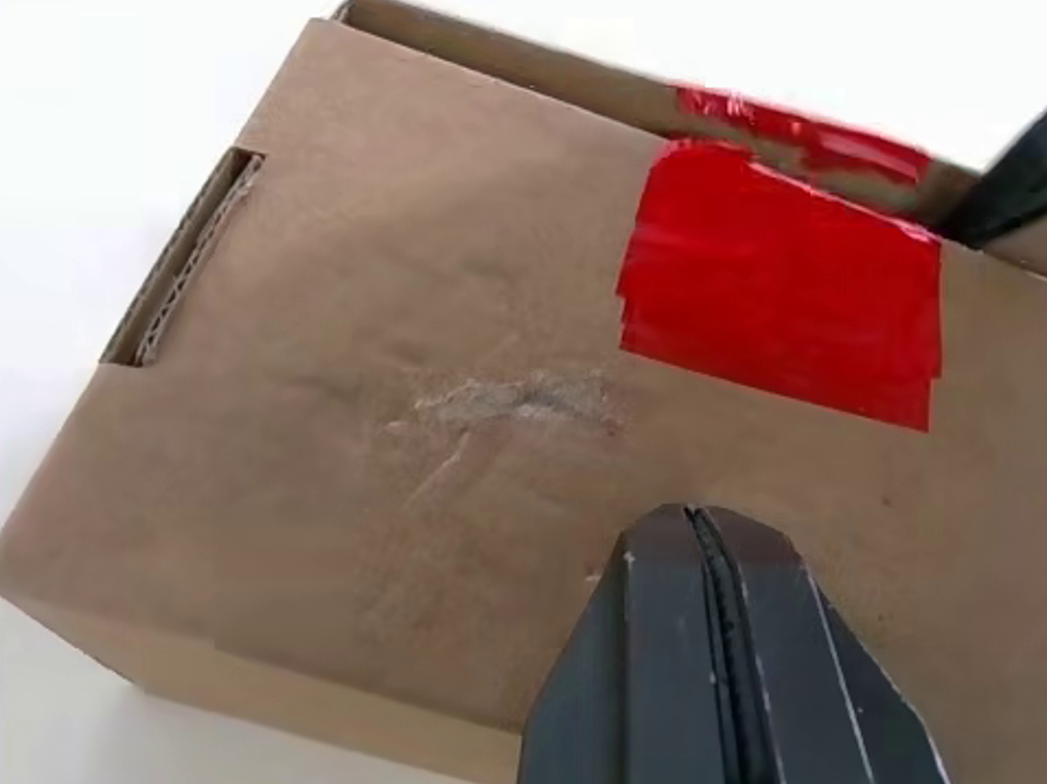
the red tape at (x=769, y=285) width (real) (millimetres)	44
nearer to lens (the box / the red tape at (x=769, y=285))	box
